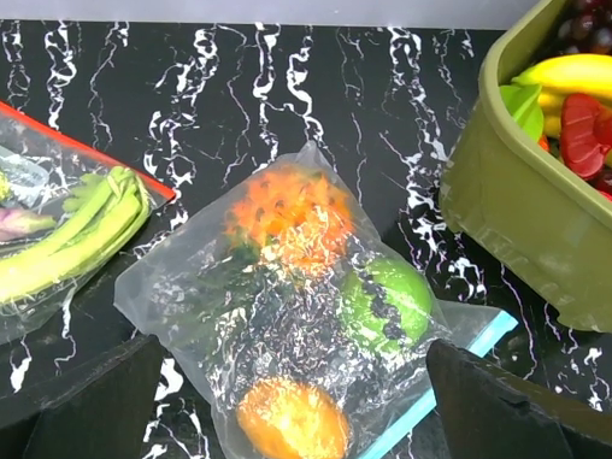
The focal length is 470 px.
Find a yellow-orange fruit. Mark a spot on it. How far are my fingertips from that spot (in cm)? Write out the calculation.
Where the fingertips would meet: at (294, 349), depth ≈ 14.9 cm
Yellow-orange fruit: at (293, 423), depth ≈ 35.0 cm
Forward = object depth − fingertip depth = 35.0 − 14.9 = 20.1 cm
Right of the fingertips ≈ -0.3 cm
Down from the fingertips ≈ 8.1 cm
Distance = √(forward² + right² + down²) = √(20.1² + (-0.3)² + 8.1²) = 21.7 cm
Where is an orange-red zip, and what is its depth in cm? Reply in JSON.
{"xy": [56, 136], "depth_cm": 46.0}
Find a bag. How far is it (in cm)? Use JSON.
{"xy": [263, 321], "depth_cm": 36.6}
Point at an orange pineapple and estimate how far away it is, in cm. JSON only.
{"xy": [289, 218], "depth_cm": 36.0}
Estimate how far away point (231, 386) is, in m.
0.366
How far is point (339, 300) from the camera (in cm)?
36.7
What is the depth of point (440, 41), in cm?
56.8
